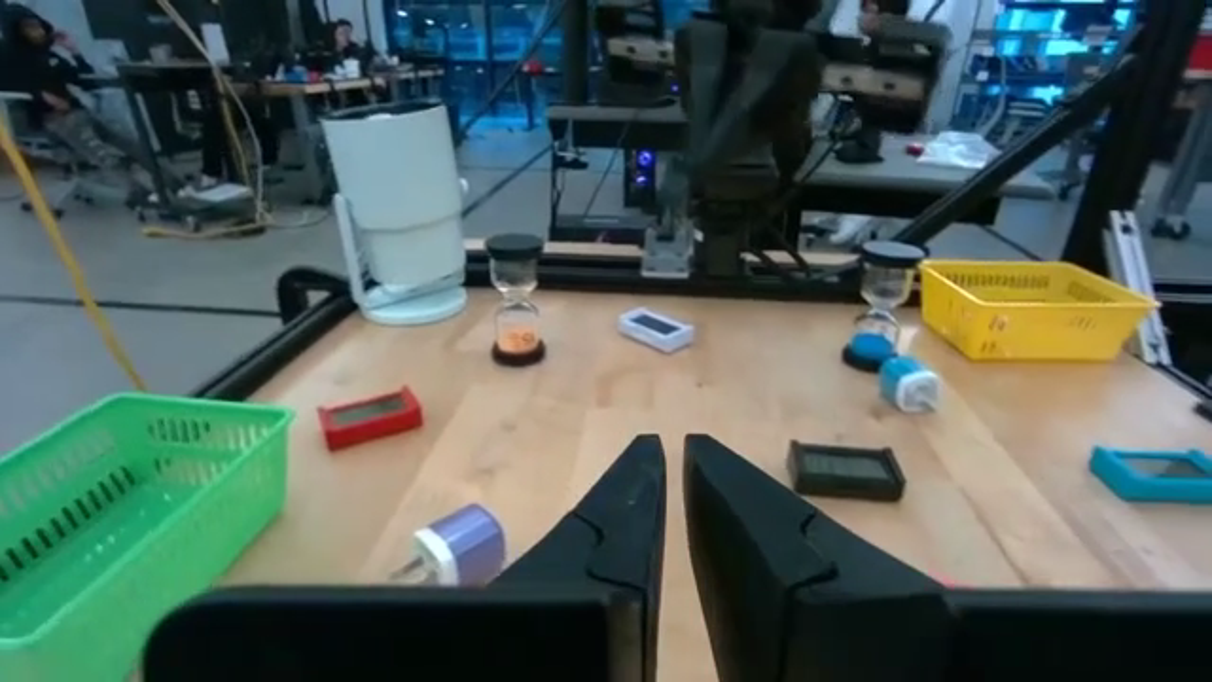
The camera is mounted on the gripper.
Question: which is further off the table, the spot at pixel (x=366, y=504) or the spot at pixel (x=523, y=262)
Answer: The spot at pixel (x=523, y=262).

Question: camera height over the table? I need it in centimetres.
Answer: Approximately 24 cm.

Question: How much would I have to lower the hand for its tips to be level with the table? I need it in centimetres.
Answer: Approximately 17 cm.

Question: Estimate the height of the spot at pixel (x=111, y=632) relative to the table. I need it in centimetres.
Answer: Approximately 3 cm.

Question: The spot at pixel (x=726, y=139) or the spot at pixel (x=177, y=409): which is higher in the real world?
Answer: The spot at pixel (x=726, y=139).

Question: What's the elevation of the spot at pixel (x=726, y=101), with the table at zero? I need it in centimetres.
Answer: Approximately 21 cm.

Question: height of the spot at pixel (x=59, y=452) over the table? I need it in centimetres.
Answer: Approximately 5 cm.

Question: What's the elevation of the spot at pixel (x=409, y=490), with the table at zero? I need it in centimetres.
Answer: Approximately 0 cm.

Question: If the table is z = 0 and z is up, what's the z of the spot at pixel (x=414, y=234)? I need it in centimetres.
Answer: Approximately 8 cm.

